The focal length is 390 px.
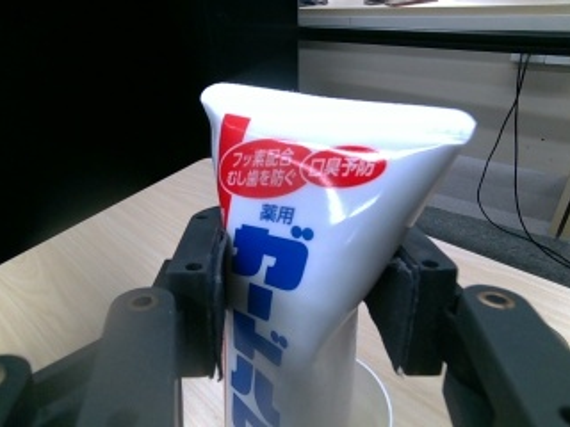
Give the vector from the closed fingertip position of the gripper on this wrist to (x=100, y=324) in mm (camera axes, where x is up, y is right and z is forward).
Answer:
(-114, -200, 291)

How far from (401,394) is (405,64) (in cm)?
130.8

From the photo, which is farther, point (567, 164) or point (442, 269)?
point (567, 164)

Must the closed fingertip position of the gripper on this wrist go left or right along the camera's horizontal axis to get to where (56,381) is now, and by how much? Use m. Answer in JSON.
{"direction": "left", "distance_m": 0.036}

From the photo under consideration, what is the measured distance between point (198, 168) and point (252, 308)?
0.624 meters

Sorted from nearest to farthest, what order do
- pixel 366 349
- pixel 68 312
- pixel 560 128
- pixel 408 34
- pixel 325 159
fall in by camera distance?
pixel 325 159
pixel 366 349
pixel 68 312
pixel 408 34
pixel 560 128

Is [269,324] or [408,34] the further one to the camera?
[408,34]

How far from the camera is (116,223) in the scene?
0.561 meters

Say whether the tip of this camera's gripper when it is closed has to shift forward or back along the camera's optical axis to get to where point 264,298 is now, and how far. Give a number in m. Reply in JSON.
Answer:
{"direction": "back", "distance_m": 0.030}

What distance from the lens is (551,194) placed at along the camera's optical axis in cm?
135.3

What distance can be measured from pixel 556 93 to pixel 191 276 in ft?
4.632

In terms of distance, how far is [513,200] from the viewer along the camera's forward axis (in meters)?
1.431

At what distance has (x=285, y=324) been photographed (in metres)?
0.081

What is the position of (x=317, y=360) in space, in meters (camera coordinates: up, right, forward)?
(-0.032, 0.007, 0.084)

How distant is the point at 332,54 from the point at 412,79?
334mm

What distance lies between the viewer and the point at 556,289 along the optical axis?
39.3 cm

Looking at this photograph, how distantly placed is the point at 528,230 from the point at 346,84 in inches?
34.17

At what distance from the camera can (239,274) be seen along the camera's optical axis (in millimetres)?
85

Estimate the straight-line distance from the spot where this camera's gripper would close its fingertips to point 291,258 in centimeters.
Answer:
3.6

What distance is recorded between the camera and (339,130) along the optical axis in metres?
0.072

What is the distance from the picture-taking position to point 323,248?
74 millimetres

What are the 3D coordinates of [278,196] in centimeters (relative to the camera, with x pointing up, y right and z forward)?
(0.3, -0.1, 7.6)

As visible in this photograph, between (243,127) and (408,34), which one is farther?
(408,34)

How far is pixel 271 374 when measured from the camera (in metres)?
0.086

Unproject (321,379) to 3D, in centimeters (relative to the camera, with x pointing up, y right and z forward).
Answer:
(-3.7, 0.8, 8.6)

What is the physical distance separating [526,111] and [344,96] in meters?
0.645

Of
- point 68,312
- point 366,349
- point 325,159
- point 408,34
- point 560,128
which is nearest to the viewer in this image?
point 325,159
